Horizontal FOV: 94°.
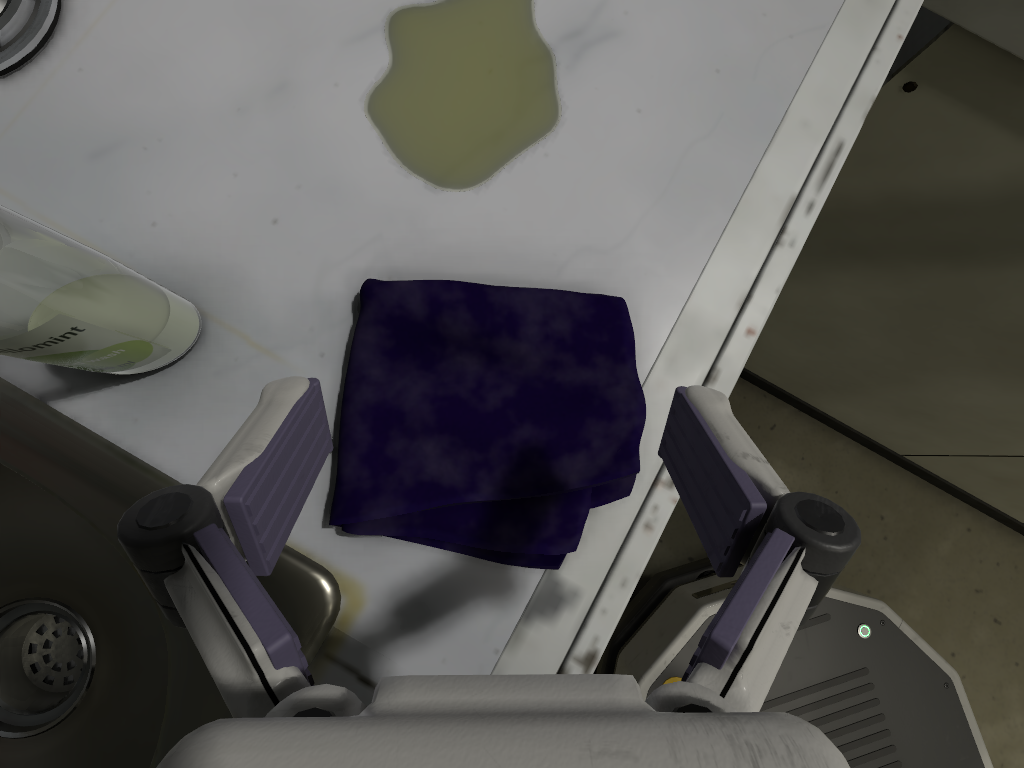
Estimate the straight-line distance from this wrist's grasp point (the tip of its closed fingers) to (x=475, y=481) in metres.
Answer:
0.069

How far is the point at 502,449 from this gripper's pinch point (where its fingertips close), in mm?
63

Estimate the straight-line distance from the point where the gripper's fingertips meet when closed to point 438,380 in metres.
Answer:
0.072

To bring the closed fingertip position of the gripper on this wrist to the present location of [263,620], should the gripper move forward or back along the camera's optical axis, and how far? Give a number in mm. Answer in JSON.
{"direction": "back", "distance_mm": 65}

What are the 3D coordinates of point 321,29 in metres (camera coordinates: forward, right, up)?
(0.233, -0.093, 0.174)

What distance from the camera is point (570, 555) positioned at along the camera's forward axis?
0.666ft

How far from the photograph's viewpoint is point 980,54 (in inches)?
13.21

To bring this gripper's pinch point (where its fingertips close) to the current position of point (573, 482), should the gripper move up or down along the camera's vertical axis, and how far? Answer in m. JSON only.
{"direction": "down", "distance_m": 0.031}

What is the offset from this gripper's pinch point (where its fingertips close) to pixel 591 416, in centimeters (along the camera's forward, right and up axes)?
(6.0, 3.6, -0.4)

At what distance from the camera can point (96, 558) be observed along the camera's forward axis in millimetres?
349

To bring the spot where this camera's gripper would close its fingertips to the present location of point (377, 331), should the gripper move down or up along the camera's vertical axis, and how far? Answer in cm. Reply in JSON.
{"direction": "up", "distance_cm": 3.1}

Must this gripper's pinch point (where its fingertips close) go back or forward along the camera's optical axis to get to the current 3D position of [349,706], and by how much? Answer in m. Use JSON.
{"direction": "back", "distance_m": 0.075}

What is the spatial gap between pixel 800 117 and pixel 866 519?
105.6cm

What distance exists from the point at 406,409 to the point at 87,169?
0.612 ft

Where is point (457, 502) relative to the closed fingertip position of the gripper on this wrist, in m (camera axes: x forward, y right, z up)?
(0.054, -0.018, -0.039)

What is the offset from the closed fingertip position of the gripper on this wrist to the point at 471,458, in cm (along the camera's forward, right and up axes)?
(6.2, -1.3, -2.2)

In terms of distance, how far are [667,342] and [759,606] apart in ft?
0.511

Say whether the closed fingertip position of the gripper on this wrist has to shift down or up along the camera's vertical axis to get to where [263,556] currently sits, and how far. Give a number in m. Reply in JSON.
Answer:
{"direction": "down", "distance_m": 0.027}

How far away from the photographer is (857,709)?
700mm

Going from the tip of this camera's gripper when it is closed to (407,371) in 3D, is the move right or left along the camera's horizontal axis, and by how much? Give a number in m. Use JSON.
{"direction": "left", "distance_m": 0.041}
